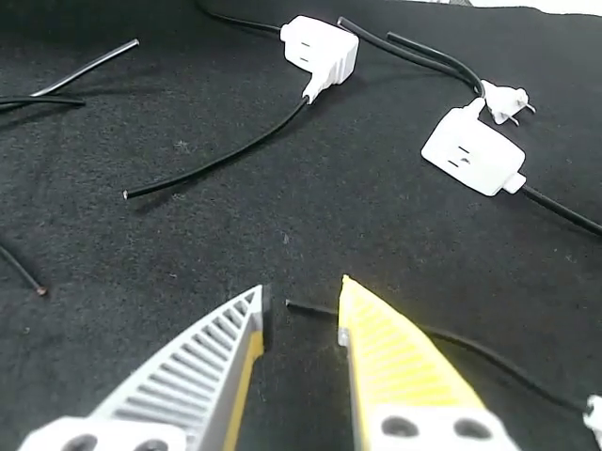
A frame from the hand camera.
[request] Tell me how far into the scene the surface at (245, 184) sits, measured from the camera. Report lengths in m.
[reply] 0.231
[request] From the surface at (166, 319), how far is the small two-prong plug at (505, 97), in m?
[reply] 0.254
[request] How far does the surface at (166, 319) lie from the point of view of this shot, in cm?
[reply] 18.1
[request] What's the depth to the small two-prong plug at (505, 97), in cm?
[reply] 28.5
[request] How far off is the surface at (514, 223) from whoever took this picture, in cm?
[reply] 23.7
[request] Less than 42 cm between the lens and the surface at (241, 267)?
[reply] yes
